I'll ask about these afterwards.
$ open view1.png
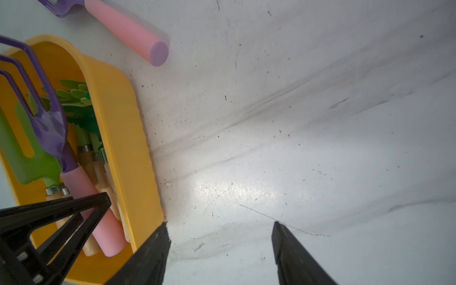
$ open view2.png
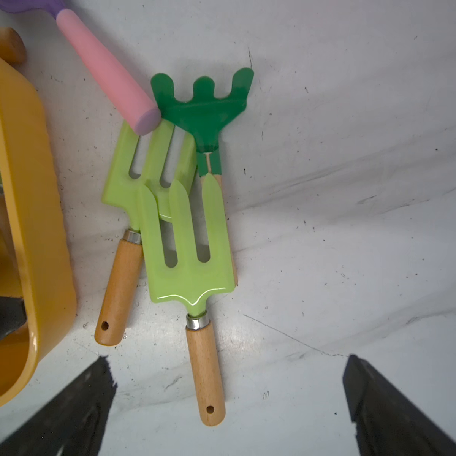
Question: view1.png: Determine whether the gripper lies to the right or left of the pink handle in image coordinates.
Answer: right

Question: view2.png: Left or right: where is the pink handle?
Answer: left

